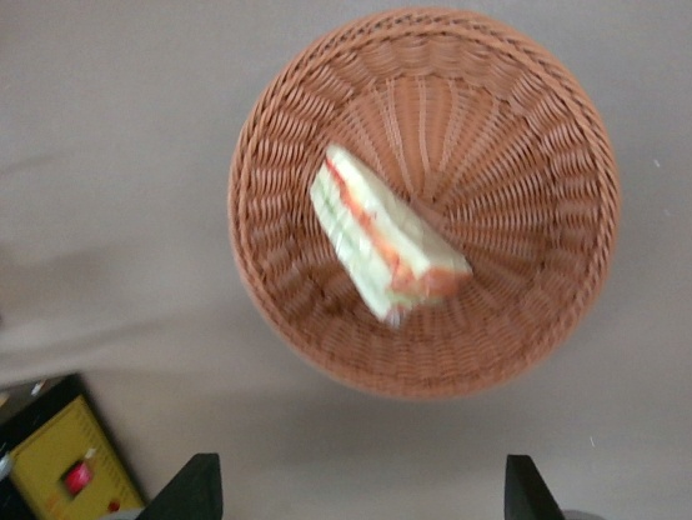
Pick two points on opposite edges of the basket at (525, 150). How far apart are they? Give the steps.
True size ≈ 28.7 cm
Edges: (230, 203), (617, 203)
Apparent size = 617 - 230 = 387 px
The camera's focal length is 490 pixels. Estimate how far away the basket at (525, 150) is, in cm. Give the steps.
Distance = focal length * true size / apparent size = 490 * 28.7 / 387 = 36.3 cm
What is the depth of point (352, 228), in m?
0.336
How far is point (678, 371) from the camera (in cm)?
46.1
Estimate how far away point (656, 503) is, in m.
0.520
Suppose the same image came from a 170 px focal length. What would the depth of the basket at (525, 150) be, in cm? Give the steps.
Distance = focal length * true size / apparent size = 170 * 28.7 / 387 = 12.6 cm
